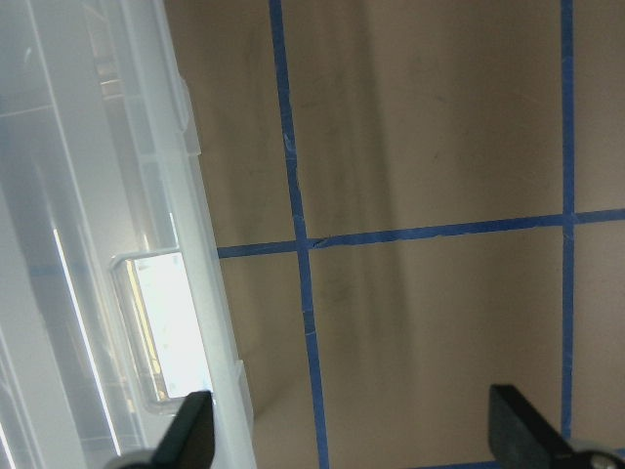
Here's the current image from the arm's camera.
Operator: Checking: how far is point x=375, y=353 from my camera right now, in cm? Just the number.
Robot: 42.5
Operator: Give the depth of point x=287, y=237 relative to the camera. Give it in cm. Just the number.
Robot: 40.4
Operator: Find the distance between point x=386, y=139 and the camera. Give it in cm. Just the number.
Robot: 38.8
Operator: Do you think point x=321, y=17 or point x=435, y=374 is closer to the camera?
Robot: point x=321, y=17
